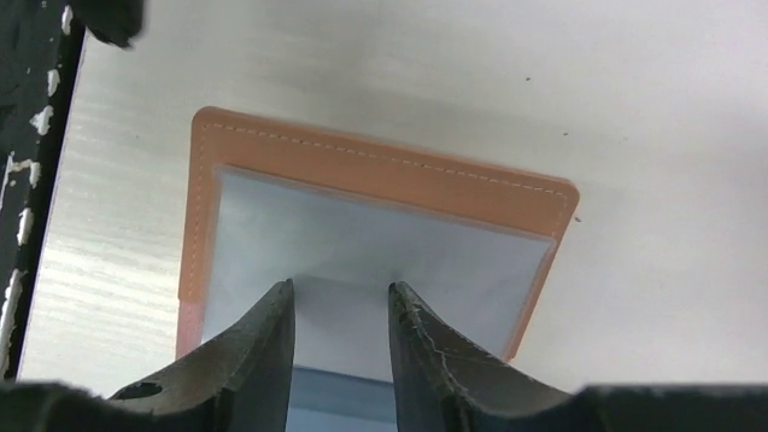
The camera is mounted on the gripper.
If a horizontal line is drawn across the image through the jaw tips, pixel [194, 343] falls below it.
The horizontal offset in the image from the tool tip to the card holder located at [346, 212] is 2 mm to the right.
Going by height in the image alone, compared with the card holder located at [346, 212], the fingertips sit lower.
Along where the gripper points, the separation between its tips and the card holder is 24 mm.
